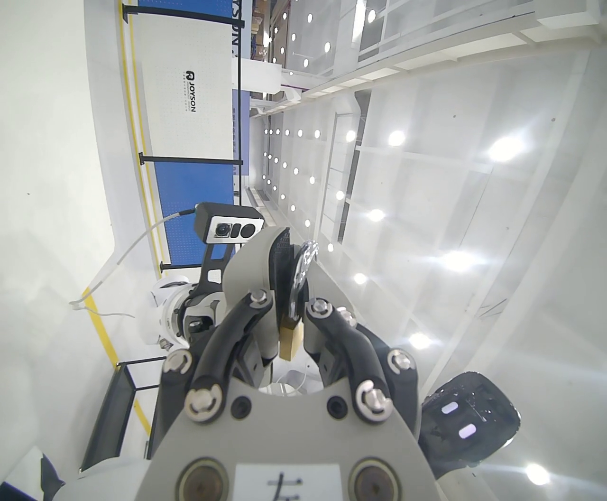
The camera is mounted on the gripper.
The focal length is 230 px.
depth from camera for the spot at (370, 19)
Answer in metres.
7.15 m
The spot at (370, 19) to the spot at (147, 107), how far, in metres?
8.81 m
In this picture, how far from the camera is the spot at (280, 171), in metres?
12.27 m
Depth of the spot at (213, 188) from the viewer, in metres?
3.23 m
